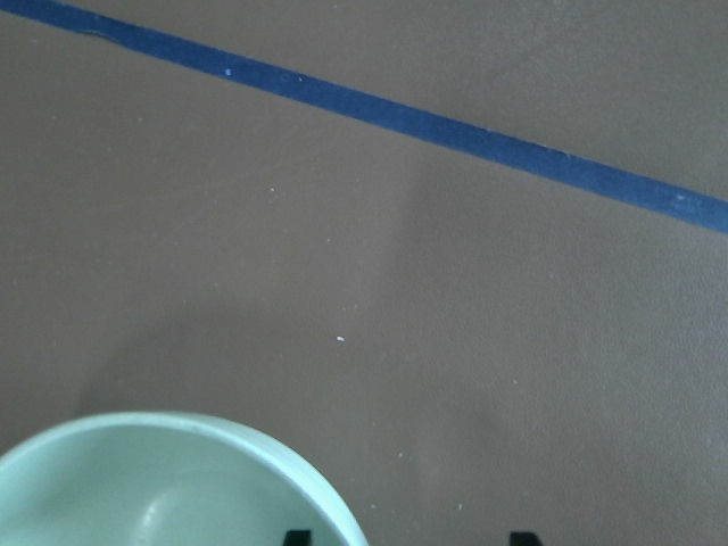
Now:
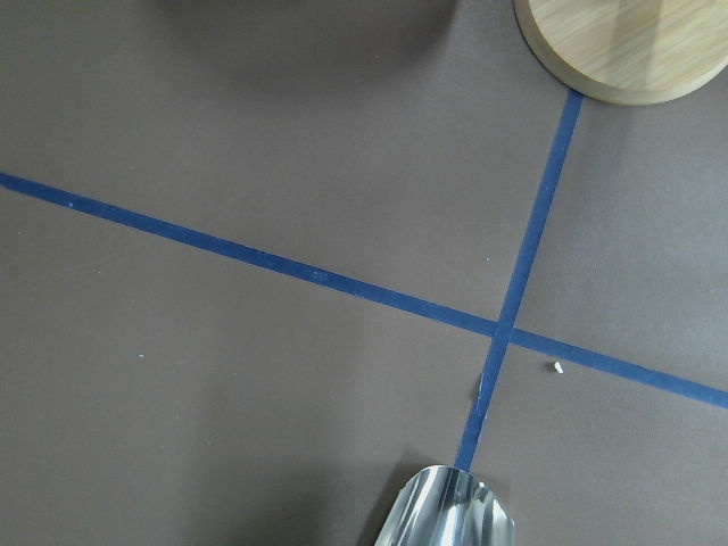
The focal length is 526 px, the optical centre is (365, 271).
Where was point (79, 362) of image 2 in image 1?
[230, 343]
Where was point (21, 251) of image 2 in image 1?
[142, 152]
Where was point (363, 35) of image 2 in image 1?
out of view
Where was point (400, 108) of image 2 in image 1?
out of view
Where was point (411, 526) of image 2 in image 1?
out of view
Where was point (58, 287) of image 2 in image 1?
[201, 212]
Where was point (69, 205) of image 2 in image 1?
[226, 73]
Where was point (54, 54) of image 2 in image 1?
out of view
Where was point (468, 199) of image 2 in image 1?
out of view
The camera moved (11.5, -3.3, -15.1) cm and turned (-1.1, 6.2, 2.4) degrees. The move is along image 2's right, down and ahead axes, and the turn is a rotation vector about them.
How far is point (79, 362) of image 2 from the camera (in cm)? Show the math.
Match in image 1: (230, 343)
Lens distortion: small
With the camera's turn undone = (230, 343) rotated by (1.1, -6.2, -2.4) degrees = (171, 342)
Disparity in x = 171 - 79 = 92 px
Pixels from centre = 171 - 365 = -194 px
Depth = (focal length * move right - pixels from centre * move ahead) / disparity = (526 * 11.5 - (-194) * (-15.1)) / 92 = (6049 - 2929.4) / 92 = 3119.6 / 92 = 33.9 cm
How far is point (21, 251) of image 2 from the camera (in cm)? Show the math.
Match in image 1: (142, 152)
Lens distortion: small
With the camera's turn undone = (142, 152) rotated by (1.1, -6.2, -2.4) degrees = (65, 146)
Disparity in y = 146 - 251 = -105 px
Pixels from centre = 146 - 271 = -125 px
Depth = (focal length * move down - pixels from centre * move ahead) / disparity = (526 * (-3.3) - (-125) * (-15.1)) / (-105) = (-1735.8 - 1887.5) / (-105) = -3623.3 / (-105) = 34.5 cm
